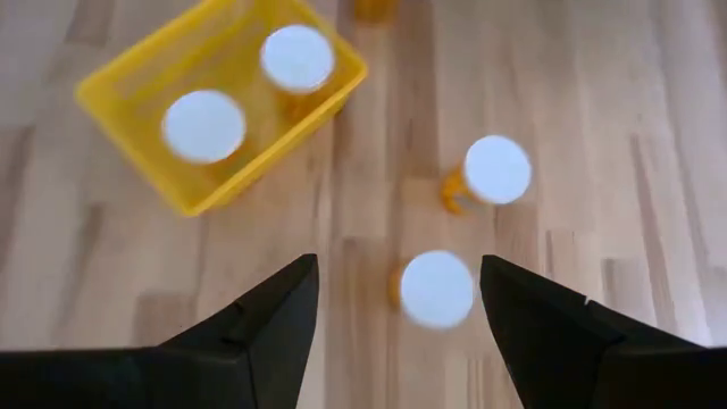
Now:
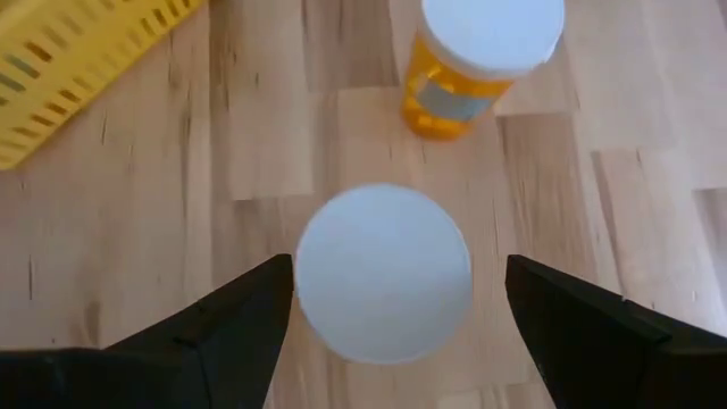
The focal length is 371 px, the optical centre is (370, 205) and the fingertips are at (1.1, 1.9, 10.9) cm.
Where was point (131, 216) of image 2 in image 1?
[284, 243]
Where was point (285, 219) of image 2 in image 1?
[371, 251]
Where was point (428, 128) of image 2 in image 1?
[455, 209]
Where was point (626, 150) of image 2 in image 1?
[566, 231]
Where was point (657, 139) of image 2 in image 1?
[585, 226]
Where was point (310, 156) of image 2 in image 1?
[386, 216]
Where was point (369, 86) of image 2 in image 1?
[422, 179]
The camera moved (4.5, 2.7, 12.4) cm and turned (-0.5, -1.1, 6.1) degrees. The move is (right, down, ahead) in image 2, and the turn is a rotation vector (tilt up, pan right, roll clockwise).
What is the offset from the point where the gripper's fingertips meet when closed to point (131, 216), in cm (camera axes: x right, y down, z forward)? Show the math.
In image 1: (284, 243)
Lens distortion: small
With the camera's turn undone = (284, 243) rotated by (0.5, 1.1, -6.1) degrees = (296, 248)
Shift in x = 296 - 131 = 165 px
Pixels from centre = 296 - 370 = -74 px
Depth = (focal length * move right - pixels from centre * move ahead) / shift = (371 * 4.5 - (-74) * 12.4) / 165 = (1669.5 - (-917.6)) / 165 = 2587.1 / 165 = 15.7 cm
Right of the camera: about -10.3 cm
Down from the camera: about 0.5 cm
From the fingertips = (right, down, depth) - fingertips = (-10.3, 0.5, 15.7) - (1.1, 1.9, 10.9) = (-11.4, -1.4, 4.8) cm
Between the fingers? no
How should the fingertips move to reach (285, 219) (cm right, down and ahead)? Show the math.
In image 1: (371, 251)
Lens distortion: small
With the camera's turn undone = (371, 251) rotated by (0.5, 1.1, -6.1) degrees = (383, 247)
Shift in x = 383 - 285 = 98 px
Pixels from centre = 383 - 370 = 13 px
Depth = (focal length * move right - pixels from centre * move ahead) / shift = (371 * 4.5 - 13 * 12.4) / 98 = (1669.5 - 161.2) / 98 = 1508.3 / 98 = 15.4 cm
Right of the camera = (x - centre x) * depth / focal length = (285 - 370) * 15.4 / 371 = -3.5 cm
Down from the camera = (y - centre y) * depth / focal length = (219 - 205) * 15.4 / 371 = 0.6 cm
From the fingertips = (right, down, depth) - fingertips = (-3.5, 0.6, 15.4) - (1.1, 1.9, 10.9) = (-4.6, -1.3, 4.5) cm
Between the fingers? no
